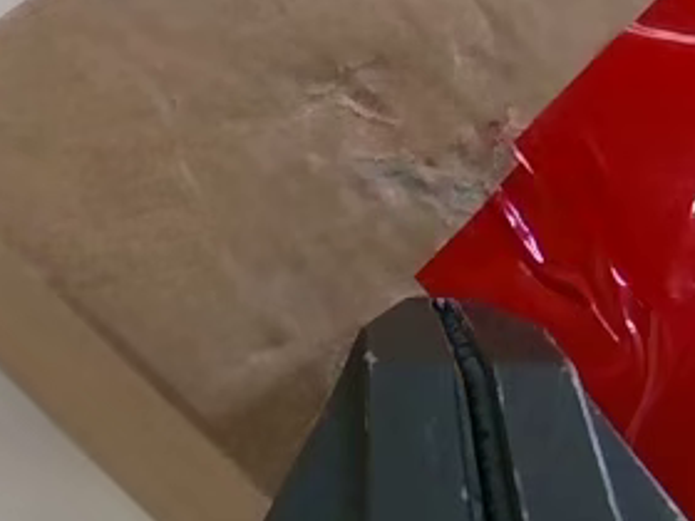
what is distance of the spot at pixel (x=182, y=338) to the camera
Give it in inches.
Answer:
around 4.0 inches
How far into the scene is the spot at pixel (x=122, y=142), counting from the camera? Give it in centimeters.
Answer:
around 10.7 centimeters
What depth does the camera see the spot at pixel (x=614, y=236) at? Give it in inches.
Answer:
around 4.6 inches
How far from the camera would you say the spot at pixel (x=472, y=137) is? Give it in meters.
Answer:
around 0.118 meters
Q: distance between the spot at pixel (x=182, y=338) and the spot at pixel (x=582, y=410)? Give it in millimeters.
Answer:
around 45 millimeters
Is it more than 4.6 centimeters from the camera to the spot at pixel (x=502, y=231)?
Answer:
yep
